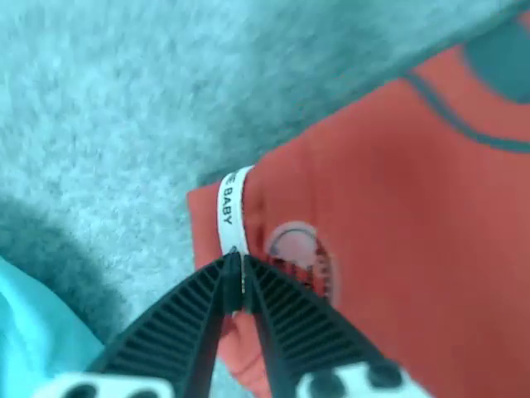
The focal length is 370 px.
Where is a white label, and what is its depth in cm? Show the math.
Position in the image: (230, 208)
Opposite edges: (231, 250), (236, 171)
Apparent span = sqrt((236 - 231)^2 + (250 - 171)^2) = 79 px
Real span ≈ 2.7 cm
Distance from the camera = focal length * real span / apparent span = 370 * 2.7 / 79 = 12.6 cm
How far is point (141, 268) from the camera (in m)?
0.154
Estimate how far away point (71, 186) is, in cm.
15.3
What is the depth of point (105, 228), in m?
0.153
